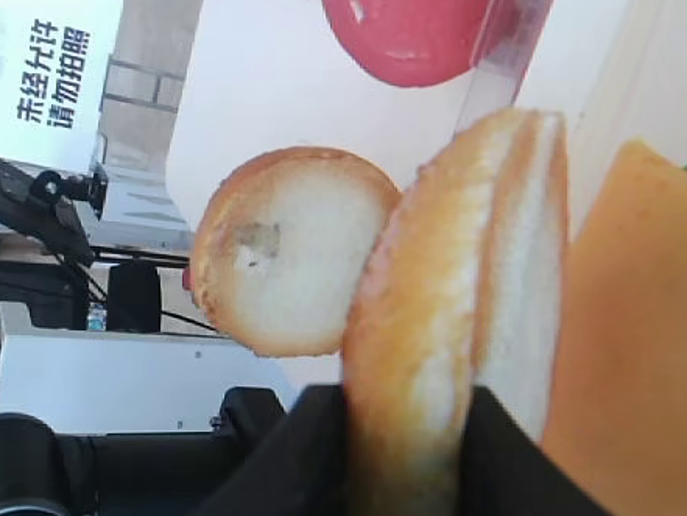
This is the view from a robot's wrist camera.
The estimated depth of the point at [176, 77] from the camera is 133 in.
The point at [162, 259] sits 113 in from the camera.
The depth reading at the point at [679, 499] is 6 in.
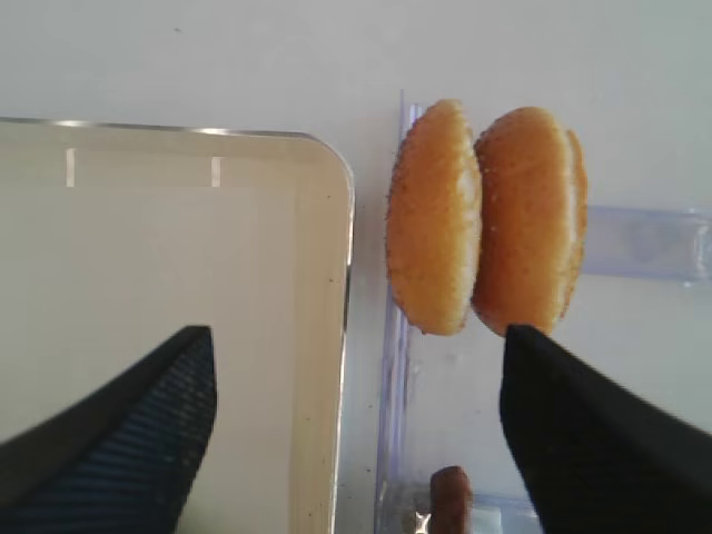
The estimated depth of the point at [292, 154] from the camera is 11 in.
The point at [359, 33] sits 11 in from the camera.
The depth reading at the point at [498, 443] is 11 in.
